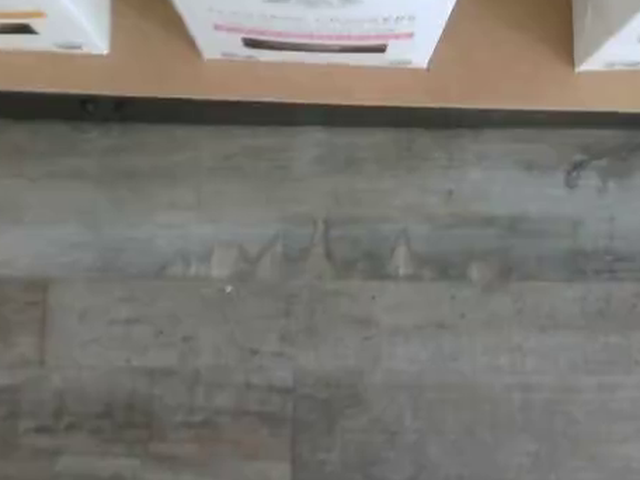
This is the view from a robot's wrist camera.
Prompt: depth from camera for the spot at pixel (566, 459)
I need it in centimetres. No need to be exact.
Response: about 50 centimeters

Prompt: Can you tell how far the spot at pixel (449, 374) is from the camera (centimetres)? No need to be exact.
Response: about 51 centimeters

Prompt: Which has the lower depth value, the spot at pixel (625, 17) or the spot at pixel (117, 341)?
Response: the spot at pixel (625, 17)

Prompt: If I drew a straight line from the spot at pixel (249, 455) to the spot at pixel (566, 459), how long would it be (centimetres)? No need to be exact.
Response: about 19 centimeters

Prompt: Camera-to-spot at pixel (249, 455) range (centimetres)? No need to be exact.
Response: about 51 centimeters

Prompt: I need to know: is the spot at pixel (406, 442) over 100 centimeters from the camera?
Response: no

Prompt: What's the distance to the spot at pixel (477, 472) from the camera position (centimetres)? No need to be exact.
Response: about 50 centimeters

